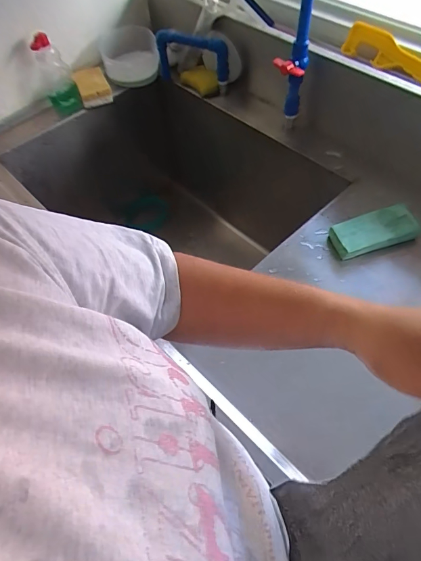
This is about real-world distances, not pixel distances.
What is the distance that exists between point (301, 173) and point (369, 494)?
81.4cm

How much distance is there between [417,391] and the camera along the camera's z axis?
0.247 meters

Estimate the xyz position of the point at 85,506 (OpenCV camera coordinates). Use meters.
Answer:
(-0.059, 0.106, 0.181)

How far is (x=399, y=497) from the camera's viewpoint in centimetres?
32.6

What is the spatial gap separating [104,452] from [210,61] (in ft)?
2.965

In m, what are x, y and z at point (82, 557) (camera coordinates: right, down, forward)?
(-0.057, 0.123, 0.171)

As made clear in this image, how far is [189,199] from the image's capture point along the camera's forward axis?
4.074ft

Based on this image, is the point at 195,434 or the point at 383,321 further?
the point at 383,321

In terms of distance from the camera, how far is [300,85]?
76.4cm

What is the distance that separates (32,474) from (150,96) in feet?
3.148

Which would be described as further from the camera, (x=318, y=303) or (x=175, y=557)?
(x=318, y=303)

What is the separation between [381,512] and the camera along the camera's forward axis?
1.116 ft

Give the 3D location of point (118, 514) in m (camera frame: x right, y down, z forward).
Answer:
(-0.046, 0.116, 0.190)

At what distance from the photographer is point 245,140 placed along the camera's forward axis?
978 mm

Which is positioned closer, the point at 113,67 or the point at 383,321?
the point at 383,321

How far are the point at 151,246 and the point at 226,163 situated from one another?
0.772m

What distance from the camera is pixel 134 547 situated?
0.613 feet

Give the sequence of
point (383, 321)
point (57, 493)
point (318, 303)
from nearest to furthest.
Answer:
1. point (57, 493)
2. point (383, 321)
3. point (318, 303)

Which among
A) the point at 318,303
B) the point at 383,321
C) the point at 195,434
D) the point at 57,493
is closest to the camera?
the point at 57,493

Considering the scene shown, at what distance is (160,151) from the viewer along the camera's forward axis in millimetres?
1126

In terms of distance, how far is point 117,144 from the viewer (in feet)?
3.623

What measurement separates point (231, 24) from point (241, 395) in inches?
30.09

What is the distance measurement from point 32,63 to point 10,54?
4.5 centimetres
